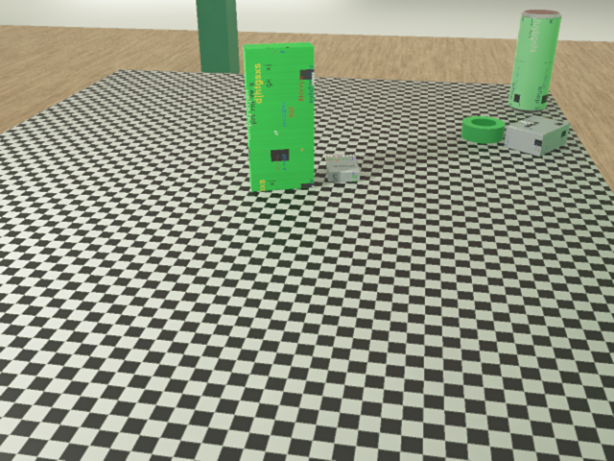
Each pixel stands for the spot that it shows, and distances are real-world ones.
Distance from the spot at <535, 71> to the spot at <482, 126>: 0.156 m
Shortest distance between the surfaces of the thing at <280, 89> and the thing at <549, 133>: 0.259 m
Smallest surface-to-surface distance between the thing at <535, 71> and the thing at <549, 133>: 0.097 m
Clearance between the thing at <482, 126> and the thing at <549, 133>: 0.014 m
